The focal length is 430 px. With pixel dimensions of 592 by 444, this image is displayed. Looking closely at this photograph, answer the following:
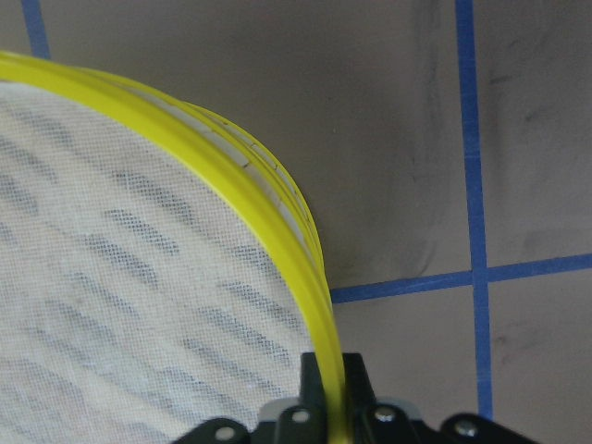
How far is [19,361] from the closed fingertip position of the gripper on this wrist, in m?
0.117

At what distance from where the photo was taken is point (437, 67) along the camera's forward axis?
247 millimetres

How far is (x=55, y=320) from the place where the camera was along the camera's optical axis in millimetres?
158

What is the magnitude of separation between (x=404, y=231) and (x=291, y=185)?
0.252 ft

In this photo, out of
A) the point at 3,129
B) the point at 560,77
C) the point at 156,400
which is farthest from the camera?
the point at 560,77

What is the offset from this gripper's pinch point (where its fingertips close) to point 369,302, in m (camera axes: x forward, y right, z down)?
(0.114, 0.033, -0.006)

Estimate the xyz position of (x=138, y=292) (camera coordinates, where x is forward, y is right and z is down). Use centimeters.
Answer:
(15.5, -5.9, 2.7)

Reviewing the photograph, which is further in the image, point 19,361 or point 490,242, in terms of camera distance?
point 490,242

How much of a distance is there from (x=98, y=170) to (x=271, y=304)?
0.075 metres

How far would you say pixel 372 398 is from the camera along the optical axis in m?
0.124

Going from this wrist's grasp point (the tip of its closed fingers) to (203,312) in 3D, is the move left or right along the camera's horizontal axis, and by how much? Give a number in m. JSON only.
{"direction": "left", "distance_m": 0.046}

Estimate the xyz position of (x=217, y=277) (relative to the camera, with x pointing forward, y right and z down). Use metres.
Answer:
(0.152, -0.030, 0.021)

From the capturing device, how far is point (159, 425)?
0.163 metres

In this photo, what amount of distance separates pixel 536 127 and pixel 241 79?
177 mm

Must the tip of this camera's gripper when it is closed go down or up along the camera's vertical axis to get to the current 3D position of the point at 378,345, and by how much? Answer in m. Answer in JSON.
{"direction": "down", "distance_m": 0.023}

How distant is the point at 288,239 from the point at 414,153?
0.518ft

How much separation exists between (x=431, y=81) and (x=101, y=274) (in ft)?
0.663

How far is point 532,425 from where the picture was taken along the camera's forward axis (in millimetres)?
295

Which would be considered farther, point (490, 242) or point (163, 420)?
point (490, 242)

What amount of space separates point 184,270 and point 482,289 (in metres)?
0.201

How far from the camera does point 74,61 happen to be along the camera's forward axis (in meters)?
0.240

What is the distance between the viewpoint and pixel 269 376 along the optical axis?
0.154m

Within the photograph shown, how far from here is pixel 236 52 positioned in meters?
0.242

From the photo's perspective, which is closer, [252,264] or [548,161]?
[252,264]

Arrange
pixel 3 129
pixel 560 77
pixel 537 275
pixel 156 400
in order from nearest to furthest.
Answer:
pixel 3 129
pixel 156 400
pixel 560 77
pixel 537 275

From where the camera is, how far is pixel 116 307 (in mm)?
156

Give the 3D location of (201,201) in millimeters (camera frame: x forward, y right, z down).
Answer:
(146, -34, -6)
